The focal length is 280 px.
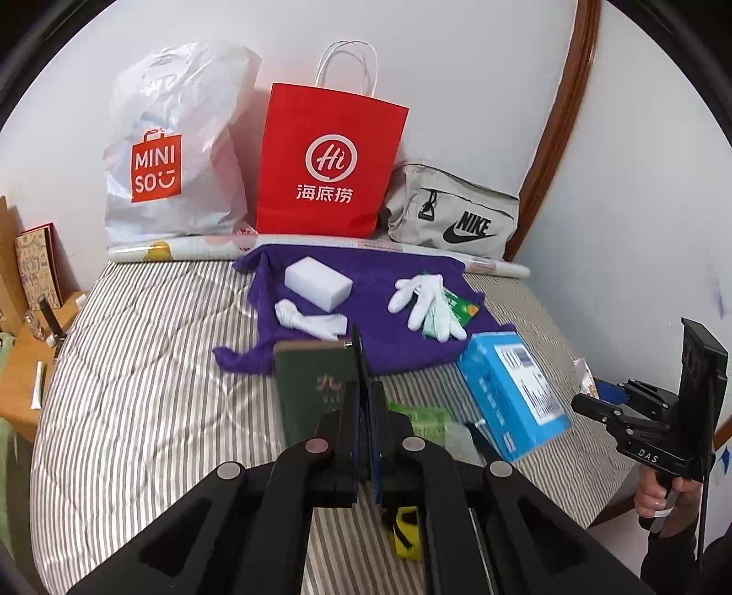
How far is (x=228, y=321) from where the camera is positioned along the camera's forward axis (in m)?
0.320

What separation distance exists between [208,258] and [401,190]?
37.8 centimetres

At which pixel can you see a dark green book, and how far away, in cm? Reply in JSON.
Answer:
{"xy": [315, 388], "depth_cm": 21.5}

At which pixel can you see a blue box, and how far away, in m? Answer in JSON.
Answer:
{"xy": [512, 393], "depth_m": 0.268}

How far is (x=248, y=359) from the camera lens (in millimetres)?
250

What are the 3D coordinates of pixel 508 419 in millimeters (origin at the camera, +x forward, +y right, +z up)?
(266, 161, -112)

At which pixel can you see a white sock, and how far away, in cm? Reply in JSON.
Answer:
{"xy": [309, 321], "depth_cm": 32.3}

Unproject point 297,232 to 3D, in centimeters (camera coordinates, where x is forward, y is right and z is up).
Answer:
(48.5, -11.7, 15.4)

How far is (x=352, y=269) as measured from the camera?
441mm

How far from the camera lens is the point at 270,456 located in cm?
22.1

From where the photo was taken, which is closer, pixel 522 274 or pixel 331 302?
pixel 331 302

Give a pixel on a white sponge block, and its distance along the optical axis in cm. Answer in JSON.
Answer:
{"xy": [317, 279], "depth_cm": 36.3}

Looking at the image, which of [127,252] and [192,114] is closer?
[192,114]

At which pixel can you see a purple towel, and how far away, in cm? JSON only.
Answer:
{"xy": [388, 294], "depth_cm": 43.1}

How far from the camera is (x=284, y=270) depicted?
1.309 feet

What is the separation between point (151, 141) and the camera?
0.805ft

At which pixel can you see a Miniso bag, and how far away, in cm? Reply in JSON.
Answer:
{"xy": [174, 152], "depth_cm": 26.8}

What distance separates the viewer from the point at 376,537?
187 mm

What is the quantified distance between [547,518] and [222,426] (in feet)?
0.854

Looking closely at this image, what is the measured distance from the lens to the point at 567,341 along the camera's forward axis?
1.661 ft

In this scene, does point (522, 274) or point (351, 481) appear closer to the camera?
point (351, 481)

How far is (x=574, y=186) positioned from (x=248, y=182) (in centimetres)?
81.0

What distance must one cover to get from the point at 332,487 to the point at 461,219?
559mm
